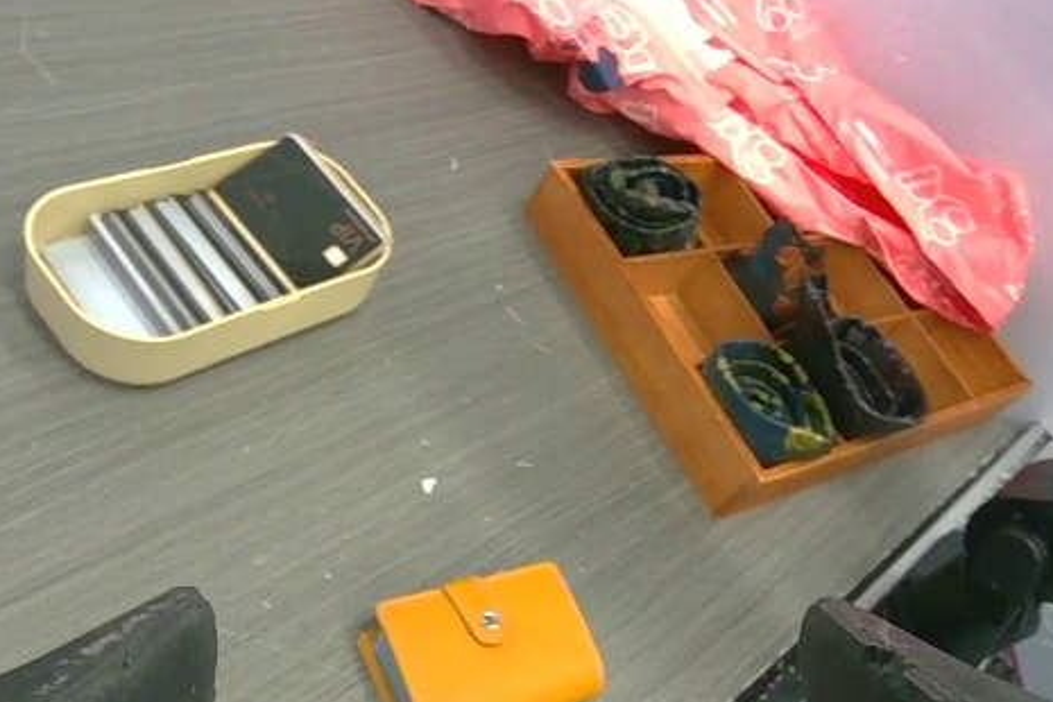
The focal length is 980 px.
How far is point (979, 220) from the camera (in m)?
0.721
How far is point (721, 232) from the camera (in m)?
0.749
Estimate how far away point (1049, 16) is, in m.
0.712
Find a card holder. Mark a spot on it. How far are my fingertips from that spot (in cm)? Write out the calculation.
Where the fingertips would meet: pixel (503, 609), depth ≈ 14.9 cm
Card holder: pixel (476, 648), depth ≈ 46.1 cm
Ahead = object depth − fingertip depth = 46.1 − 14.9 = 31.2 cm
Right of the fingertips ≈ -1.8 cm
Down from the fingertips ≈ 5.6 cm
Total distance = √(ahead² + right² + down²) = √(31.2² + (-1.8)² + 5.6²) = 31.7 cm
